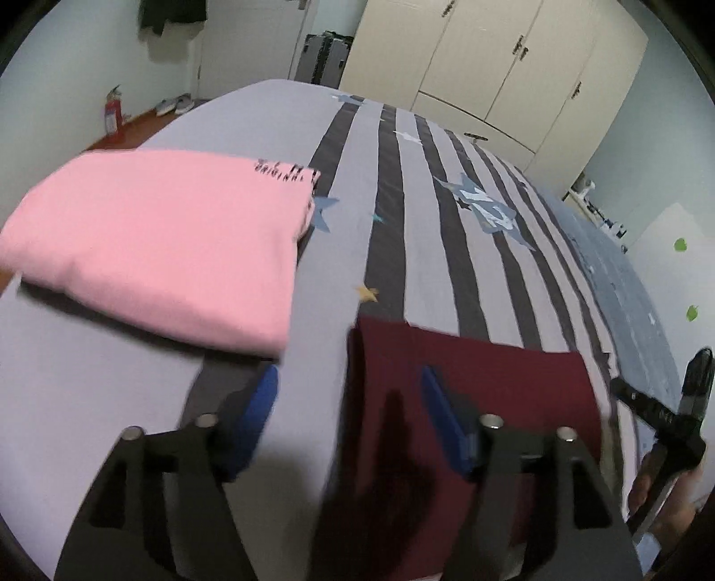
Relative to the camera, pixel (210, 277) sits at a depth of 0.162 m.
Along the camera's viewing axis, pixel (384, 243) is 0.312 m out.
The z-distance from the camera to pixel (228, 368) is 0.179 m.
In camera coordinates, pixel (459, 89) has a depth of 1.040 m.
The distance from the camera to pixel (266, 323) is 0.163 m.
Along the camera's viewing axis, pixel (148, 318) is 0.142 m out.
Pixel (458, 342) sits 0.248 m from the camera.
